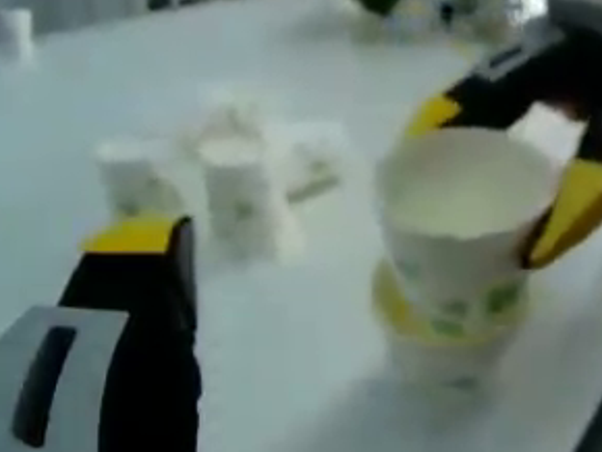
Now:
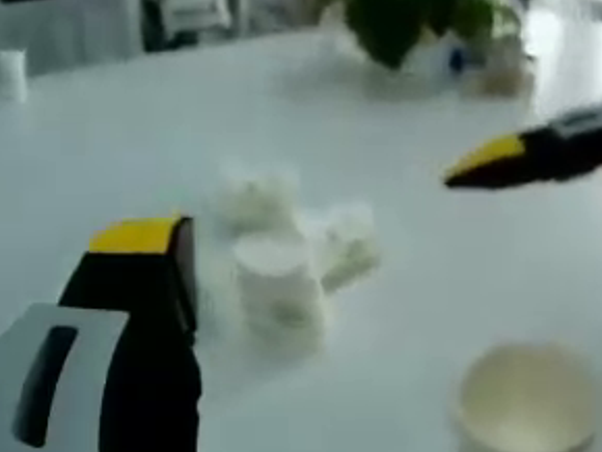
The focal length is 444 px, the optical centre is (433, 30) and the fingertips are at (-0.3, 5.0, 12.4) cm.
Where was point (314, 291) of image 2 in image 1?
[271, 190]
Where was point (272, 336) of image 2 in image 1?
[233, 233]
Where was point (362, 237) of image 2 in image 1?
[330, 156]
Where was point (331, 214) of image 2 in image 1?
[300, 128]
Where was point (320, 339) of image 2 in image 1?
[278, 238]
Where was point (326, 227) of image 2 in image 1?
[297, 143]
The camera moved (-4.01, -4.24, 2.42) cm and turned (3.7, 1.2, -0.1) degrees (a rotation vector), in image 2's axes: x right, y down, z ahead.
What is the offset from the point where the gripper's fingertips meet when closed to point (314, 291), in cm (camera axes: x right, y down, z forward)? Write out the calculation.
In image 1: (271, 190)
Lens distortion: too large to triangulate
Estimated depth ≈ 25.1 cm
Right of the camera ≈ -7.9 cm
Down from the camera ≈ 17.4 cm
Offset = (right, down, depth) - fingertips = (-7.9, 17.4, 25.1) - (-0.3, 5.0, 12.4) = (-7.6, 12.4, 12.7) cm
Would the fingertips close on that exact spot? no
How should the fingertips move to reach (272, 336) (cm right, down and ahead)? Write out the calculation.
In image 1: (233, 233)
Lens distortion: too large to triangulate
Estimated depth ≈ 23.6 cm
Right of the camera ≈ -11.0 cm
Down from the camera ≈ 21.0 cm
Offset = (right, down, depth) - fingertips = (-11.0, 21.0, 23.6) - (-0.3, 5.0, 12.4) = (-10.7, 16.0, 11.2) cm
Would the fingertips close on that exact spot? no
